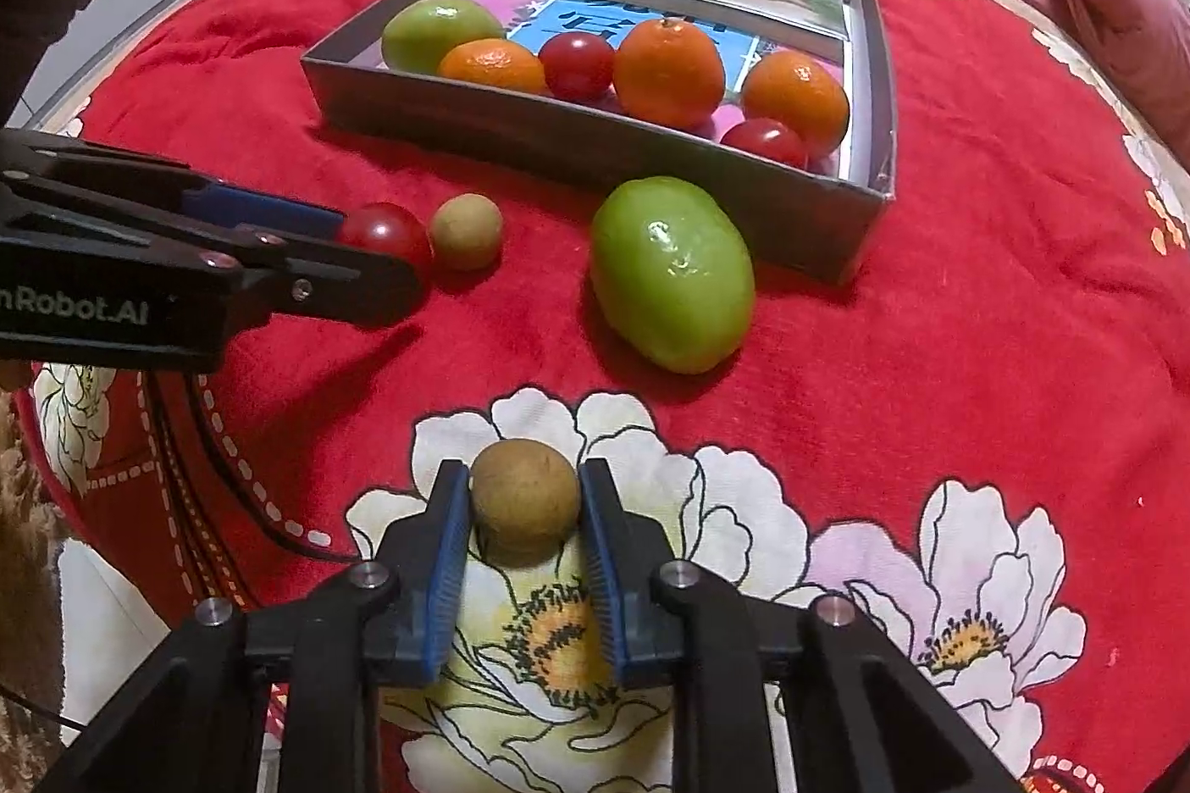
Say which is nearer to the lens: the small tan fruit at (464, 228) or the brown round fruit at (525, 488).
the brown round fruit
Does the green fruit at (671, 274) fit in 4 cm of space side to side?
no
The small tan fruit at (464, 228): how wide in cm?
2.2 cm
